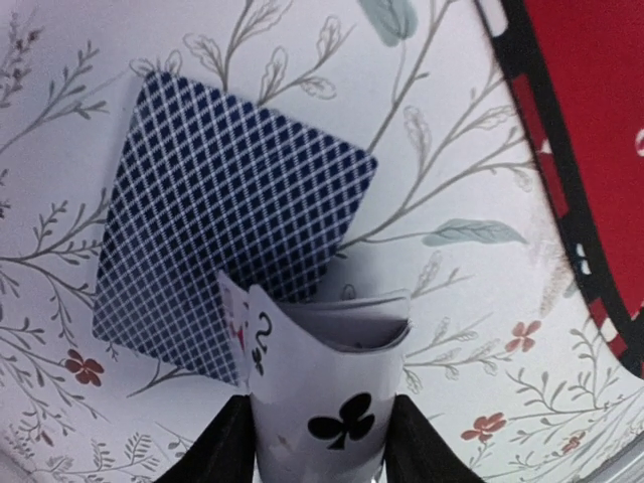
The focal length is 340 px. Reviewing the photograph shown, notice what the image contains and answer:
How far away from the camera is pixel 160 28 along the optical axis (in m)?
0.074

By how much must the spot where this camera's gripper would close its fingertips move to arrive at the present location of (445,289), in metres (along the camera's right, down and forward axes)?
(0.037, -0.036, 0.003)

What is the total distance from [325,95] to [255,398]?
0.254 ft

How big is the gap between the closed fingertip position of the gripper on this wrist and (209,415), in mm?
45

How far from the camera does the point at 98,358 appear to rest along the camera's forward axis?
0.338ft

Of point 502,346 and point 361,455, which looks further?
point 502,346

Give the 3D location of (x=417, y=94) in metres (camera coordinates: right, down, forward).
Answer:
(0.025, -0.037, 0.081)

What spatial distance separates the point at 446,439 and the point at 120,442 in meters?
0.141

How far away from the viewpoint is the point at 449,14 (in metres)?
0.074

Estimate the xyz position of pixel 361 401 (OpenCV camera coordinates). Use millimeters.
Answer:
(9, 34, 64)

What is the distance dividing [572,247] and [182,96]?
4.94 inches

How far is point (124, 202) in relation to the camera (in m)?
0.086

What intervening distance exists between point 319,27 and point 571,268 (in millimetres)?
109

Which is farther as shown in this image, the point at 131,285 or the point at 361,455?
the point at 131,285

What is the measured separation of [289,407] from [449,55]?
3.68 inches

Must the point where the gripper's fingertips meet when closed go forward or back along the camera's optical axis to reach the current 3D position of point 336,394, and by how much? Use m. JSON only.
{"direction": "back", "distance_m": 0.031}

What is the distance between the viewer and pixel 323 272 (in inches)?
3.68

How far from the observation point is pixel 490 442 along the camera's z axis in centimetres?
11.9

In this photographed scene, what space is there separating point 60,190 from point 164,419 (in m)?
0.091

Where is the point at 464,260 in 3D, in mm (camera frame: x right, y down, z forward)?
(42, 7, 94)

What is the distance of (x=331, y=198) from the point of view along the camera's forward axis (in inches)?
3.45

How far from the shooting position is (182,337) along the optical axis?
0.099m

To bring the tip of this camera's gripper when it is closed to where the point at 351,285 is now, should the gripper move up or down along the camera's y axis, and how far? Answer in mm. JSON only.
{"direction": "up", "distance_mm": 38}

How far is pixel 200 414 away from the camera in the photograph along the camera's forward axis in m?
0.109
